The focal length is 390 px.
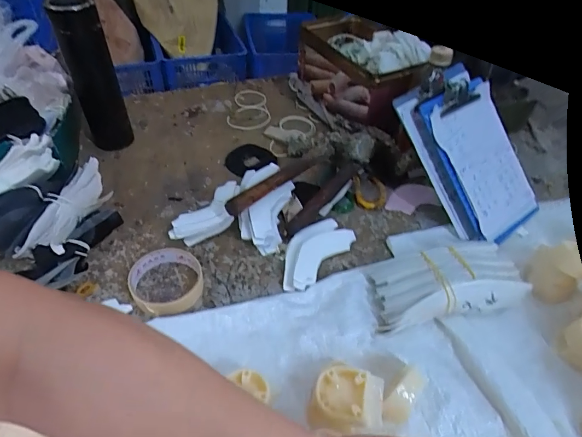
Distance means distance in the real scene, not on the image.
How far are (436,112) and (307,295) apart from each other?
0.313 m

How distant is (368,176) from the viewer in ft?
2.107

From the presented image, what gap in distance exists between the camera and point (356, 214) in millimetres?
589

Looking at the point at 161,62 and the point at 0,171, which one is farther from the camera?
the point at 161,62

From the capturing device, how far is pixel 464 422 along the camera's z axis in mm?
383

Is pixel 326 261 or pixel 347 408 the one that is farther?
pixel 326 261

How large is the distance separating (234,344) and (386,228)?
0.923 feet

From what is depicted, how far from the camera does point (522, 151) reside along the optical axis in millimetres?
743

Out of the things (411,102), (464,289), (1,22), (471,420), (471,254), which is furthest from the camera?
(1,22)

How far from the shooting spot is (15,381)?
17.6cm

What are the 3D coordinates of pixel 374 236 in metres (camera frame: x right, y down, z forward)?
(0.121, 0.026, 0.557)

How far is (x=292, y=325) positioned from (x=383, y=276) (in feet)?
0.415

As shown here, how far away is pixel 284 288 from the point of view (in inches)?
18.83

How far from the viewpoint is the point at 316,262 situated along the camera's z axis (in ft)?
1.636

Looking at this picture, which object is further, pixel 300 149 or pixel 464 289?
pixel 300 149

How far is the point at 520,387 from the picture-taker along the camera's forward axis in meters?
0.413

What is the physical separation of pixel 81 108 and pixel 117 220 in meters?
0.221

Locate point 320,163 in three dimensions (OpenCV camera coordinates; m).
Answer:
(0.049, -0.090, 0.632)

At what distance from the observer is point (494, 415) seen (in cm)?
38.5

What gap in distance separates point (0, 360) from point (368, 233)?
1.510 ft

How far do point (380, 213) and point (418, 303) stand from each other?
187 millimetres

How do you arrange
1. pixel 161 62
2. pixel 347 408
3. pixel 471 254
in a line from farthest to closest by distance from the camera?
1. pixel 161 62
2. pixel 471 254
3. pixel 347 408

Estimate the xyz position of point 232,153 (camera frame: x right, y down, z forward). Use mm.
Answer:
(-104, -117, 687)
